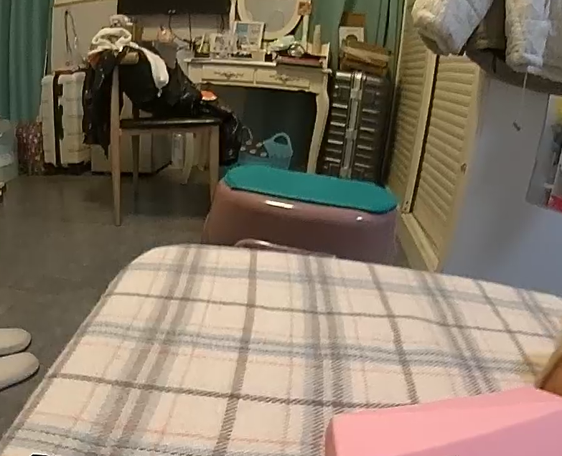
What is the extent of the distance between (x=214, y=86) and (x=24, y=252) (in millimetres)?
1372

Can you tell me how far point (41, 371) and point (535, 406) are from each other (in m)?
1.045

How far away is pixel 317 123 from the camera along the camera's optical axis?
2255mm

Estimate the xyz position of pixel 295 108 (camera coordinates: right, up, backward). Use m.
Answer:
(0.086, 0.667, -2.393)

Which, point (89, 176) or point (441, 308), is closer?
point (441, 308)

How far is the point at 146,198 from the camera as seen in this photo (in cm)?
212.7

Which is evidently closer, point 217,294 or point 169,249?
point 217,294

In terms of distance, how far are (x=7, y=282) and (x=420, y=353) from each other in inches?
55.28

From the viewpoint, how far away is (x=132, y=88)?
161.8 centimetres

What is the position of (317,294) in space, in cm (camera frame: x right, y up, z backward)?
(2.8, -4.9, -32.9)

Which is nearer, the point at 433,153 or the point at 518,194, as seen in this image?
the point at 518,194

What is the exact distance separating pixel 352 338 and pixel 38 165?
2.780 metres

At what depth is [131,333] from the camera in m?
0.254

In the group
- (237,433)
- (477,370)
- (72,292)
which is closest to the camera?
(237,433)

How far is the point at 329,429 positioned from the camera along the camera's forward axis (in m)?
0.146

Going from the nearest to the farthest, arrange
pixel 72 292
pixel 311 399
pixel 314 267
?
pixel 311 399
pixel 314 267
pixel 72 292

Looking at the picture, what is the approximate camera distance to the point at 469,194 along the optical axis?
1.167 metres

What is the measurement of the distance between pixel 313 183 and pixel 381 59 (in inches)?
64.76

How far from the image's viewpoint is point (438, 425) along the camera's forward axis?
0.136m

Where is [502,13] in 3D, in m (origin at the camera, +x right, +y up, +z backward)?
(0.509, 0.528, -0.851)

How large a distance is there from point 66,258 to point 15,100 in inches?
81.74

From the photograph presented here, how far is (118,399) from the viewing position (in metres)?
0.200

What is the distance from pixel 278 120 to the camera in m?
2.447
